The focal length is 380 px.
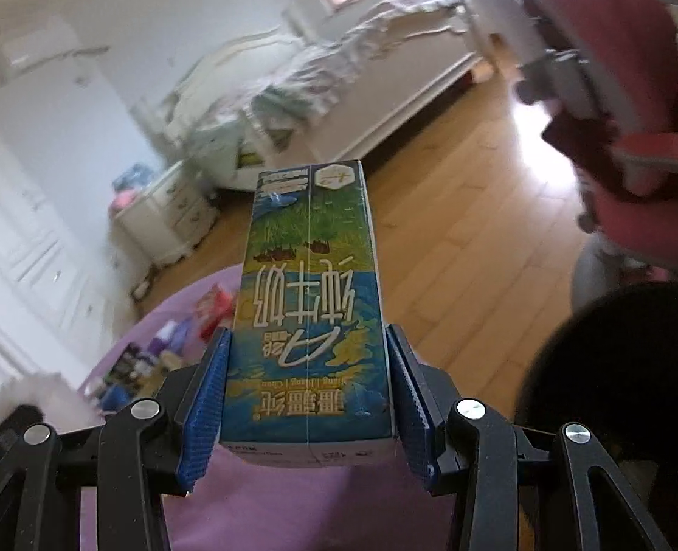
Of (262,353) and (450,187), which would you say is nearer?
(262,353)

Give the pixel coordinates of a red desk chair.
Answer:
(635, 98)

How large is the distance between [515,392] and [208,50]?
379.9cm

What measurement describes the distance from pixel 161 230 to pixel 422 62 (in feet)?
7.078

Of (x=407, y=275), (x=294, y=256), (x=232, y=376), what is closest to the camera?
(x=232, y=376)

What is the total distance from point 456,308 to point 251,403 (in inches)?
40.97

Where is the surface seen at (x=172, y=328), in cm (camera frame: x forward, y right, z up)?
(54.3, -25.6, -8.6)

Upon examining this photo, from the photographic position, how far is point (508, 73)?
216.1cm

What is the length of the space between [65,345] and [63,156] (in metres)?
2.016

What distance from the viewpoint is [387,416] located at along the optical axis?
0.103 m

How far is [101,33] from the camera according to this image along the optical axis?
2.488 meters

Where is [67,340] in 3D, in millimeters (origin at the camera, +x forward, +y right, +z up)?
(1061, -945, -252)

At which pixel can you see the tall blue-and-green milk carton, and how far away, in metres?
(310,323), 0.119 metres

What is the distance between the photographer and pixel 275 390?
10.7 centimetres

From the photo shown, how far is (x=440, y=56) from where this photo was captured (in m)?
2.041

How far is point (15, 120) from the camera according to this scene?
1826mm

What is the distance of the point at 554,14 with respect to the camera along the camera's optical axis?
0.314 m

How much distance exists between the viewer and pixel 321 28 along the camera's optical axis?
3500 mm

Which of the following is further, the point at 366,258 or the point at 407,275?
the point at 407,275
